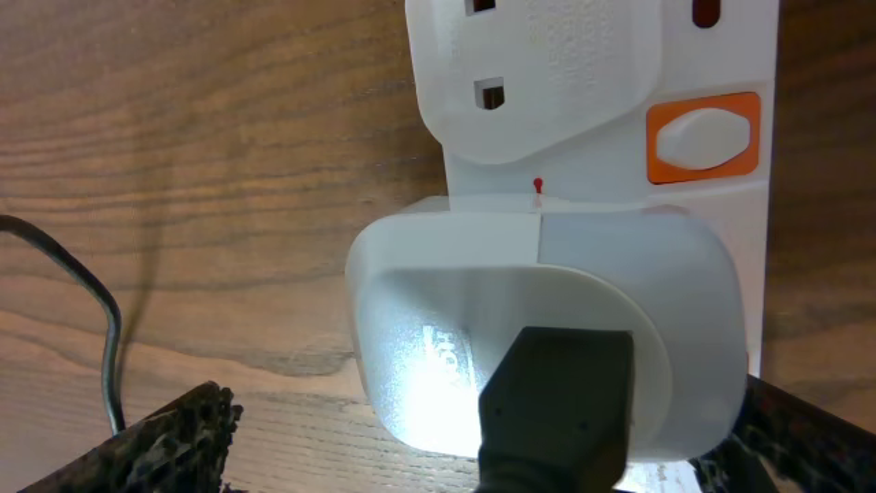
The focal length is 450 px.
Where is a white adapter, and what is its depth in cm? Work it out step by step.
Location: (594, 100)
Opposite edges: (381, 220), (765, 232)
Size in pixels = √((765 - 381)² + (232 - 220)²) = 384 px
Physical size ≈ 7.6 cm
Distance from the camera = focal length × physical size / size in pixels = 450 × 7.6 / 384 = 8.9 cm
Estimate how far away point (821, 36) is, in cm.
9.2
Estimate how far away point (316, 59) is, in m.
0.133
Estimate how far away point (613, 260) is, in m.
0.065
